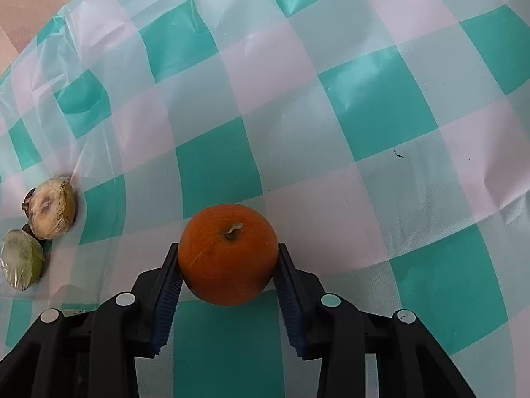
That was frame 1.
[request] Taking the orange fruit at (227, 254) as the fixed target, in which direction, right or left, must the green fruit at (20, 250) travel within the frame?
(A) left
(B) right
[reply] B
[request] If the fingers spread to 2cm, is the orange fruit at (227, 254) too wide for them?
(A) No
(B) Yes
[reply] B
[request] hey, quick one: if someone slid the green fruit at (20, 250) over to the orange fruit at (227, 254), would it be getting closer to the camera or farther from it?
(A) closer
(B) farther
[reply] A
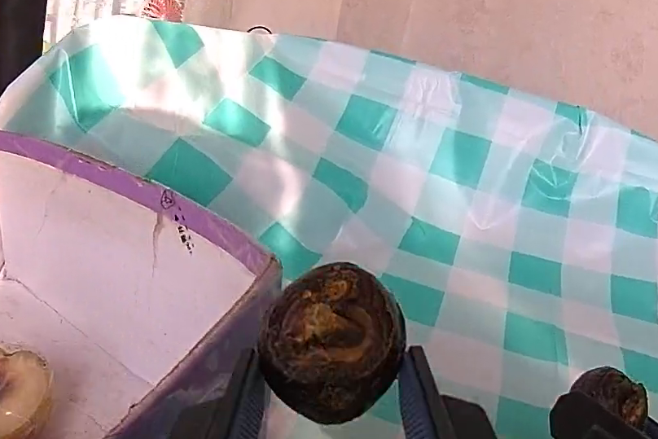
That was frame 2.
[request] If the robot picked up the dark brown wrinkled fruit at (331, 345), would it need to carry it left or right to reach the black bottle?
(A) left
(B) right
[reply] A
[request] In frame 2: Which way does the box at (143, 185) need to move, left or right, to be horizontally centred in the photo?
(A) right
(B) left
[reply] A
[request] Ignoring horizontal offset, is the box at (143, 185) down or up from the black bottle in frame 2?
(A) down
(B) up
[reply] A
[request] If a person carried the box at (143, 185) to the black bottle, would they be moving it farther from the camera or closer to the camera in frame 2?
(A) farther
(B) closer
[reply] A
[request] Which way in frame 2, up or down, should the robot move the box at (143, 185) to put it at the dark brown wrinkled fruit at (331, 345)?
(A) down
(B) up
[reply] A
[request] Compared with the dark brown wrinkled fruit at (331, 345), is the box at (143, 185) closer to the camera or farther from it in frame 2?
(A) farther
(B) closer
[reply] A
